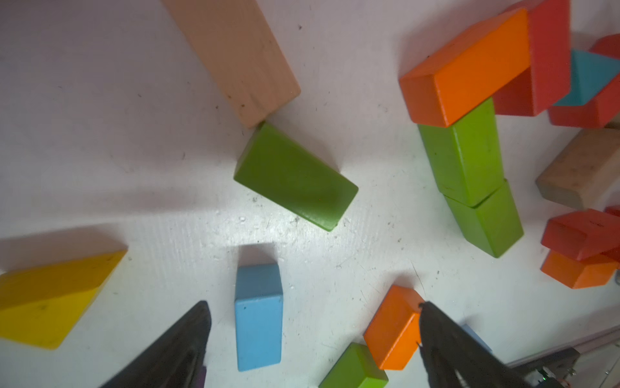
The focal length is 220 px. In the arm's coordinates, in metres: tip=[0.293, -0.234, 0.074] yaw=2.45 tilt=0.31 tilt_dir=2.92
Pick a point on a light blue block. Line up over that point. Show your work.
Light blue block: at (259, 294)
Going straight down, the gripper lands at: (287, 239)
Gap right in the picture ≈ -0.021 m
Gap up in the picture ≈ -0.019 m
Picture right, in the arm's axes = (cos(yaw), sin(yaw)) = (cos(2.45), sin(2.45)) = (-0.770, 0.638)
Picture up, in the arm's axes = (-sin(yaw), cos(yaw)) = (-0.638, -0.770)
Move = gap right × picture right + gap up × picture up = -0.021 × (-0.770, 0.638) + (-0.019) × (-0.638, -0.770) = (0.028, 0.001) m
Goal = tip + move = (0.293, -0.234) + (0.028, 0.001) = (0.321, -0.233) m
Length of the move = √(0.028² + 0.001²) = 0.028 m
Lined up already (within 0.02 m)? 0.028 ≥ 0.02, so no
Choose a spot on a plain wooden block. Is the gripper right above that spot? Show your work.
Plain wooden block: at (227, 31)
Going straight down, the gripper lands at: (287, 239)
Gap right in the picture ≈ -0.023 m
Gap up in the picture ≈ 0.105 m
Picture right, in the arm's axes = (cos(yaw), sin(yaw)) = (cos(2.45), sin(2.45)) = (-0.770, 0.638)
Picture up, in the arm's axes = (-sin(yaw), cos(yaw)) = (-0.638, -0.770)
Move = gap right × picture right + gap up × picture up = -0.023 × (-0.770, 0.638) + 0.105 × (-0.638, -0.770) = (-0.049, -0.096) m
Goal = tip + move = (0.293, -0.234) + (-0.049, -0.096) = (0.244, -0.330) m
Length of the move = √((-0.049)² + (-0.096)²) = 0.108 m
Lined up (within 0.02 m)? 0.108 ≥ 0.02, so no
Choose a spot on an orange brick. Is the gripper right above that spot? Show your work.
Orange brick: at (392, 332)
Going straight down, the gripper lands at: (287, 239)
Gap right in the picture ≈ 0.082 m
Gap up in the picture ≈ -0.084 m
Picture right, in the arm's axes = (cos(yaw), sin(yaw)) = (cos(2.45), sin(2.45)) = (-0.770, 0.638)
Picture up, in the arm's axes = (-sin(yaw), cos(yaw)) = (-0.638, -0.770)
Move = gap right × picture right + gap up × picture up = 0.082 × (-0.770, 0.638) + (-0.084) × (-0.638, -0.770) = (-0.010, 0.117) m
Goal = tip + move = (0.293, -0.234) + (-0.010, 0.117) = (0.283, -0.117) m
Length of the move = √((-0.010)² + 0.117²) = 0.117 m
Lined up (within 0.02 m)? 0.117 ≥ 0.02, so no
